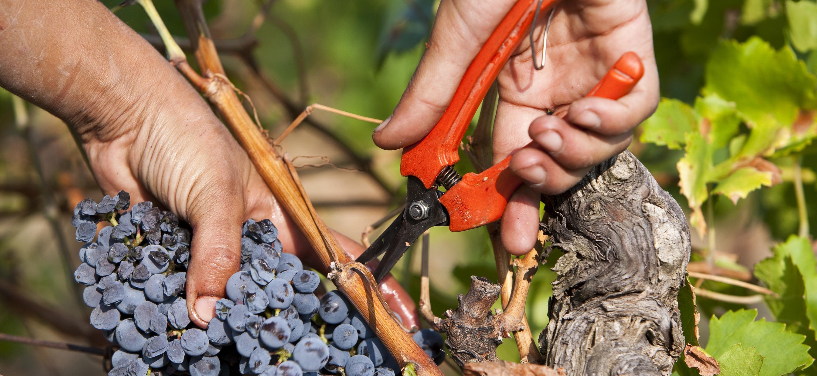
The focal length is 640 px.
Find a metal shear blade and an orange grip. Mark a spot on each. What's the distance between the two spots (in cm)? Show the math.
Metal shear blade: at (407, 227), depth ≈ 26.9 cm
Orange grip: at (503, 181), depth ≈ 25.5 cm
Difference across the image ≈ 4.3 cm
Depth difference = 26.9 - 25.5 = 1.4 cm
Distance = sqrt(difference across the image^2 + depth difference^2) = sqrt(4.3^2 + 1.4^2) = 4.5 cm
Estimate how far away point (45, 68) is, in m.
0.267
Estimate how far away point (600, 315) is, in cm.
23.5
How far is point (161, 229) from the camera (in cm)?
26.6
